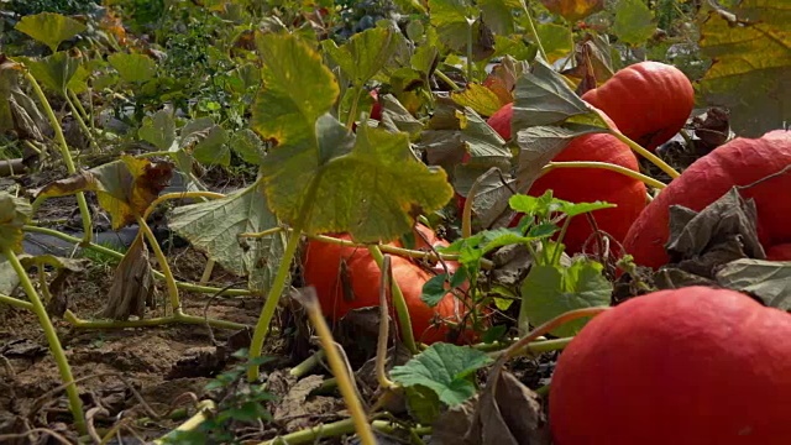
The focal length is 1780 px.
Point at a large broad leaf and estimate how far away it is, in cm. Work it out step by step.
Pixel: (334, 156)
Edges: (260, 47), (403, 233)
Size in the image = √((403 − 260)² + (233 − 47)²) = 235 px
Real size ≈ 27.0 cm
Depth = focal length × real size ÷ size in the image = 1780 × 27.0 ÷ 235 = 204.5 cm
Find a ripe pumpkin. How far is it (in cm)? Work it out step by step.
Pixel: (370, 283)
Edges: (303, 262), (461, 308)
Size in the image = √((461 − 303)² + (308 − 262)²) = 165 px
Real size ≈ 23.2 cm
Depth = focal length × real size ÷ size in the image = 1780 × 23.2 ÷ 165 = 250.3 cm
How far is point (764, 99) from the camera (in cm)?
242.3
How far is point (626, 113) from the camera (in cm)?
290.3
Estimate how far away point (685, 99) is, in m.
2.971
